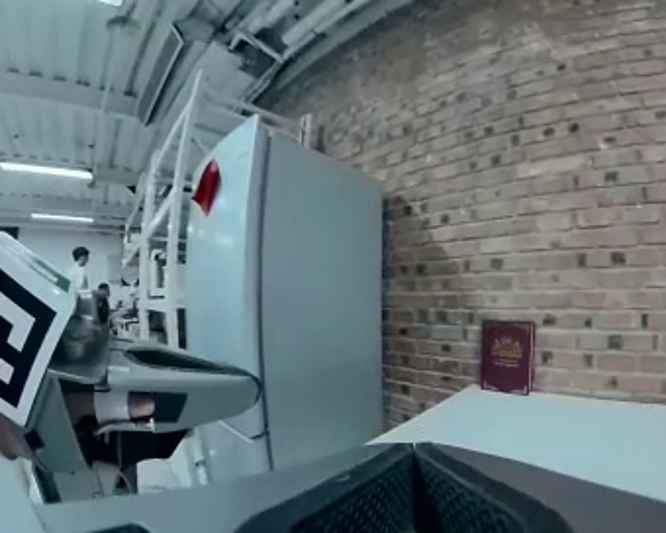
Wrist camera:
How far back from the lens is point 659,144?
18.8 in
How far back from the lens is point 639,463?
10.3 in
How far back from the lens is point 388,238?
47.0 in
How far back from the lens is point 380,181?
49.4 in
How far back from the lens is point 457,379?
35.6 in
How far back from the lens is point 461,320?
36.1 in
